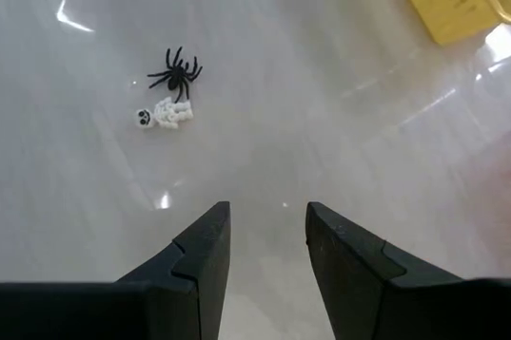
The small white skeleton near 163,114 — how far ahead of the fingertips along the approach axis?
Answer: around 3.6 inches
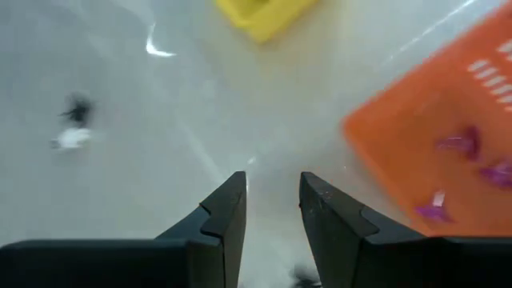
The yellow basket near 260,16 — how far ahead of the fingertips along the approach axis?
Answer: around 3.2 inches
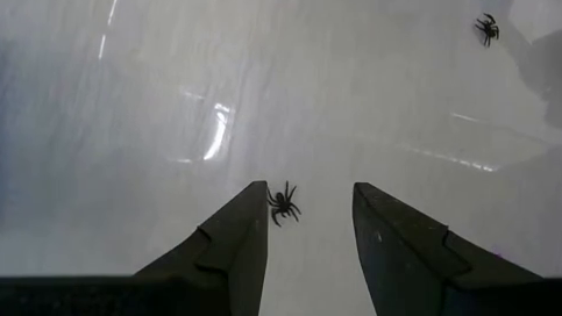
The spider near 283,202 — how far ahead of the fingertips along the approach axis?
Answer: around 6.4 inches
